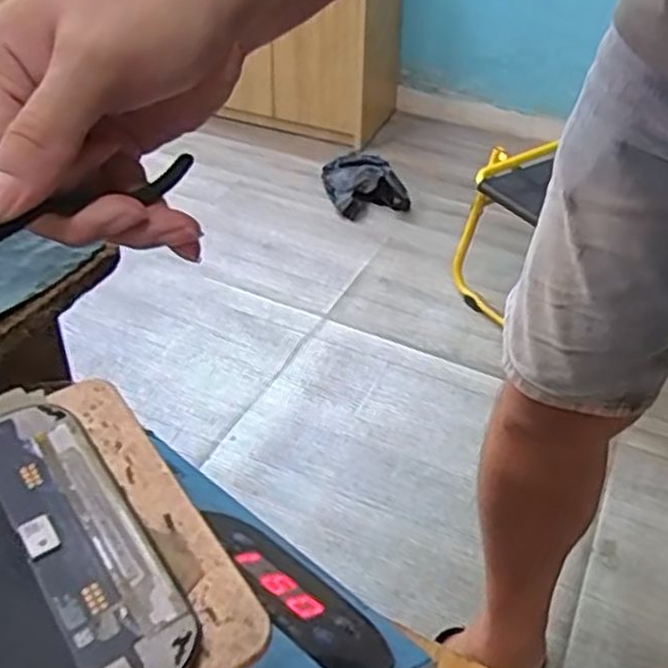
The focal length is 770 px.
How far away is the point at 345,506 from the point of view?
1205 millimetres

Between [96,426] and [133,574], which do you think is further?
[96,426]

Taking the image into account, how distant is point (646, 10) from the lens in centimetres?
46.3

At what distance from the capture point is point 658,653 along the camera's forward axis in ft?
3.386

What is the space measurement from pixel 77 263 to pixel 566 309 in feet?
1.196

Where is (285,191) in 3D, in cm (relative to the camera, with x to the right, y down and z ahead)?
(-10.8, -32.9, 175.6)

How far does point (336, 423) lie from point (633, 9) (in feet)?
3.052

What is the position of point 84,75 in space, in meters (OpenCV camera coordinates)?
(-0.085, -0.089, 0.265)

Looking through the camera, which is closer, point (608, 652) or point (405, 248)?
point (608, 652)

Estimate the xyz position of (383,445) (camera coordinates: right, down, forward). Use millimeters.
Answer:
(83, 176, 1284)

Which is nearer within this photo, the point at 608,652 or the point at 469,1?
the point at 608,652

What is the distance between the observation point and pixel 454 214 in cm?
175.0

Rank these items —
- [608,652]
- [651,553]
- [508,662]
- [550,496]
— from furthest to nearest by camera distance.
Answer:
[651,553], [608,652], [508,662], [550,496]

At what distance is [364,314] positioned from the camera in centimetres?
152.2

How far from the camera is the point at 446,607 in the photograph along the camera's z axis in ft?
3.534

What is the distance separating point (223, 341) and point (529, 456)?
80.1cm

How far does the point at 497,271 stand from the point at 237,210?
580 millimetres

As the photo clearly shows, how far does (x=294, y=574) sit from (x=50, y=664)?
0.352 feet

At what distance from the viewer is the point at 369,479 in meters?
1.240

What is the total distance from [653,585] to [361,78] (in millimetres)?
1301

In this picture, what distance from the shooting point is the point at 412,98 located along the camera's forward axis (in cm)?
204.2

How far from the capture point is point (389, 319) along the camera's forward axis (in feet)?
4.982

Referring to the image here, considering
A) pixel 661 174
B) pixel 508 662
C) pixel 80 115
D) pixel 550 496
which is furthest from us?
pixel 508 662
